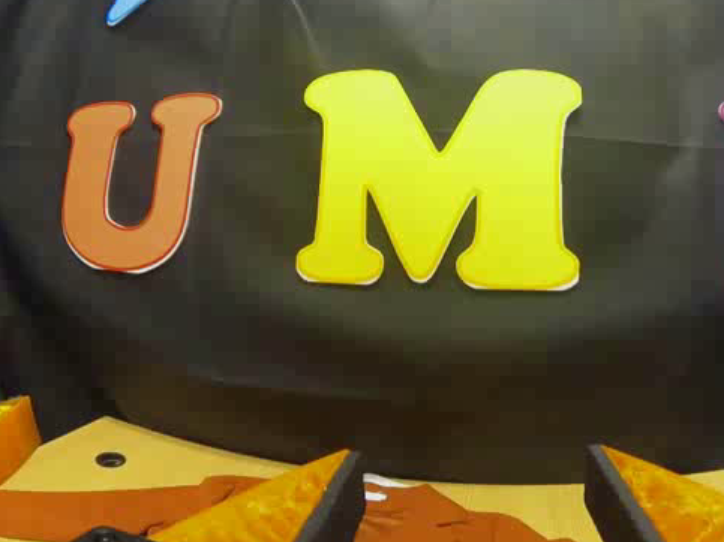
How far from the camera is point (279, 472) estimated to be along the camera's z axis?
67.9 cm

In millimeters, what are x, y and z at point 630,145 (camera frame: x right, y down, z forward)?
(347, -188, 542)

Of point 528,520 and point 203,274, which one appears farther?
point 203,274

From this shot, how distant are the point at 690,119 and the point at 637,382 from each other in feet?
1.413

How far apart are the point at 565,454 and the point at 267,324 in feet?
1.507

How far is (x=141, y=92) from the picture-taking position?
0.655 metres

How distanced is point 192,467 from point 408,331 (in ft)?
1.405

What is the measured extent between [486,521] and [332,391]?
0.907 ft

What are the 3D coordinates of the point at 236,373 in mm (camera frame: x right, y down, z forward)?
(-186, 165, 665)

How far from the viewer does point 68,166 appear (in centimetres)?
63.9

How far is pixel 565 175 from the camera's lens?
56.1 cm

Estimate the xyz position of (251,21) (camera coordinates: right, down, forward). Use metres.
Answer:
(-0.204, -0.443, 0.670)

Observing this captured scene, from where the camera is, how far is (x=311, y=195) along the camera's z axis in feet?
2.119

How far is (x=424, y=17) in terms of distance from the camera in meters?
0.611

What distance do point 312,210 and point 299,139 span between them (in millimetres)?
117

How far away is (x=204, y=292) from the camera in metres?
0.671

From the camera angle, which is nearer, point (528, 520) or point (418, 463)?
point (528, 520)

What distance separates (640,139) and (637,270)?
203mm

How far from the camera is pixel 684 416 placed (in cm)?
54.2

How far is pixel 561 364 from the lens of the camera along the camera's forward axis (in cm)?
56.3
